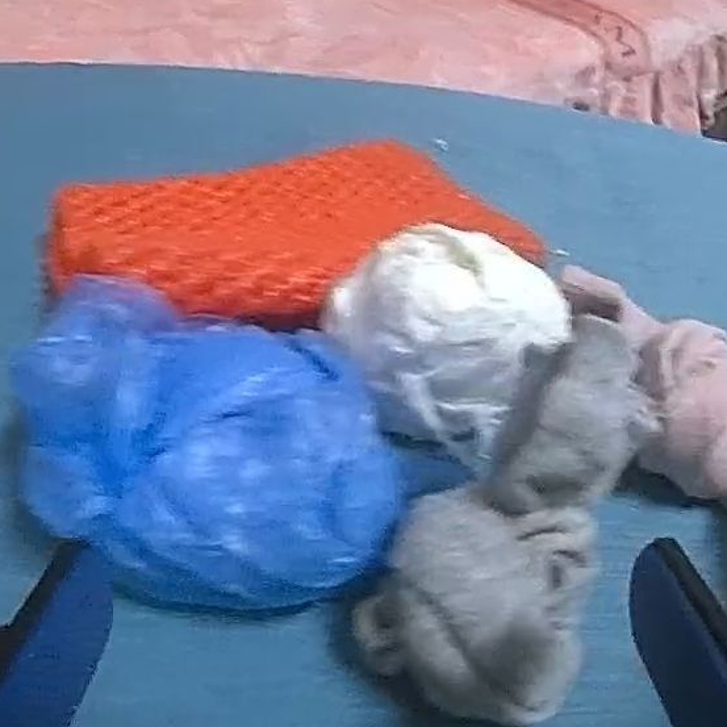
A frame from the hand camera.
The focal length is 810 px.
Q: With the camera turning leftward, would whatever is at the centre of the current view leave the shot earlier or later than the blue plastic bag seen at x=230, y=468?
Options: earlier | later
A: earlier
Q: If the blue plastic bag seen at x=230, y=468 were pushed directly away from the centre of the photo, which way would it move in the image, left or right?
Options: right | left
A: left
